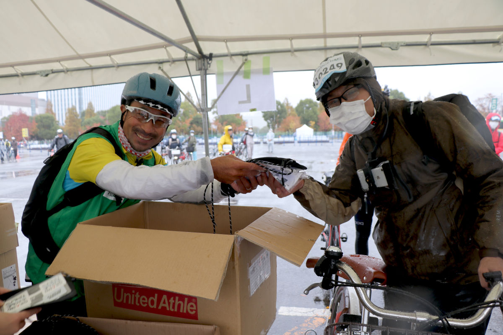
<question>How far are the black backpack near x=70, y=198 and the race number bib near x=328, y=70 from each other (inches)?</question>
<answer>approx 34.0 in</answer>
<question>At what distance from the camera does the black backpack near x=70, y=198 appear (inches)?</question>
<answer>That's 44.0 in.</answer>
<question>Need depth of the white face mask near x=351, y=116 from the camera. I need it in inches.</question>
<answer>Around 46.6 in.</answer>
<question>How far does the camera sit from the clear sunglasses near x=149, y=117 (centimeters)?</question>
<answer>I'd say 123.4 cm.</answer>
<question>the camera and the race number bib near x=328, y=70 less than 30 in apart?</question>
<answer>no</answer>
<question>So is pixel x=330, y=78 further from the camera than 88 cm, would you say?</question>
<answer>yes</answer>
